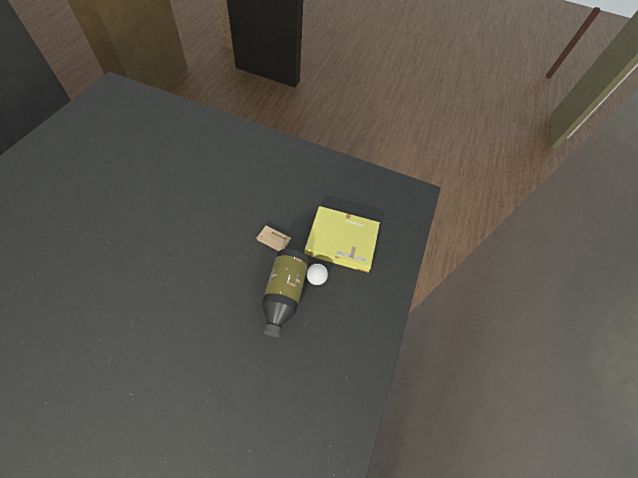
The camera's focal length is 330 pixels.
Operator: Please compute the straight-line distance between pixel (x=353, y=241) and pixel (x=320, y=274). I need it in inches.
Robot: 4.6
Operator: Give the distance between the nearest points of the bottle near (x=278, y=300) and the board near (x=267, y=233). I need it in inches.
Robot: 0.9
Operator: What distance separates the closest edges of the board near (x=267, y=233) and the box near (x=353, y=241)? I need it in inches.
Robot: 1.5
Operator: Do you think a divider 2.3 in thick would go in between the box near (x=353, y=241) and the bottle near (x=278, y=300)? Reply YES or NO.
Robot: NO.
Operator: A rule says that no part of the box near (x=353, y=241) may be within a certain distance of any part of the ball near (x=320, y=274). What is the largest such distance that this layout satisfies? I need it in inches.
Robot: 1.0
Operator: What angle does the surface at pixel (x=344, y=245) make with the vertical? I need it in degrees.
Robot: 90
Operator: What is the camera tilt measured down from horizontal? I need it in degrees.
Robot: 59
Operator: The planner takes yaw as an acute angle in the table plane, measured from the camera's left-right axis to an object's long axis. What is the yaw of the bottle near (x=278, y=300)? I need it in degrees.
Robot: 78
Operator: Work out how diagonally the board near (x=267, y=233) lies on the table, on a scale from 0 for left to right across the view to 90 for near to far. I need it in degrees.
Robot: 27
